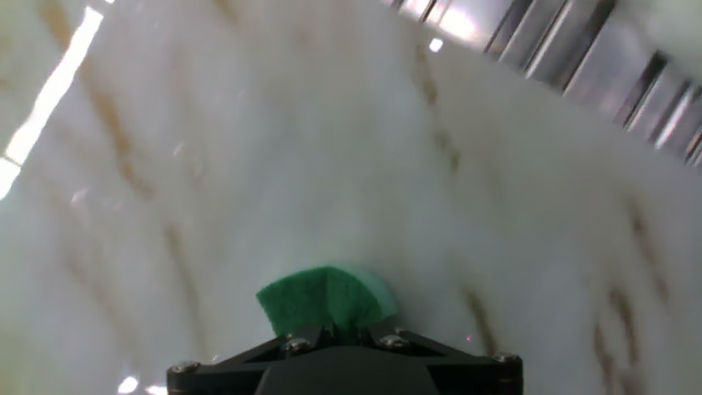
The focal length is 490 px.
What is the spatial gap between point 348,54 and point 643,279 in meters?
0.203

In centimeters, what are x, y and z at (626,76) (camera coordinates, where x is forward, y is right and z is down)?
(27.1, 14.8, -6.3)

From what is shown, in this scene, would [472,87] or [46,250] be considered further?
[46,250]

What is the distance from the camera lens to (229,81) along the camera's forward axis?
28.4 centimetres

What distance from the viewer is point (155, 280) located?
290mm

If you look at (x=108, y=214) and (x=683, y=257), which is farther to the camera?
(x=108, y=214)

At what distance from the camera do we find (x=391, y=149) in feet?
0.914

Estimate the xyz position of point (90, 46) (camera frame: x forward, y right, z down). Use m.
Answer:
(0.290, -0.154, -0.085)

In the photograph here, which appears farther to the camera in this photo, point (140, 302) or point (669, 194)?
point (140, 302)

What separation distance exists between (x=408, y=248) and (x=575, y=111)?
11.7 centimetres

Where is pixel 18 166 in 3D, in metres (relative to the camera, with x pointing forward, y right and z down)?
(0.296, -0.200, -0.016)

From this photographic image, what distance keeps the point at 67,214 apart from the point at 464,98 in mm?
240

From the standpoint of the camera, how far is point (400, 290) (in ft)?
0.918

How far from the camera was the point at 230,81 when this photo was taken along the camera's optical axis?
284mm

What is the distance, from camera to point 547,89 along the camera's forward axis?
0.271 m

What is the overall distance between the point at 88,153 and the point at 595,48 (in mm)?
293

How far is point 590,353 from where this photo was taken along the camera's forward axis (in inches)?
10.74

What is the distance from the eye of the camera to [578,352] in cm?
27.3

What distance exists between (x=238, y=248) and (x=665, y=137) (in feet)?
0.801

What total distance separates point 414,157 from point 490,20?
8.7 cm

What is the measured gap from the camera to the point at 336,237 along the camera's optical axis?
282mm
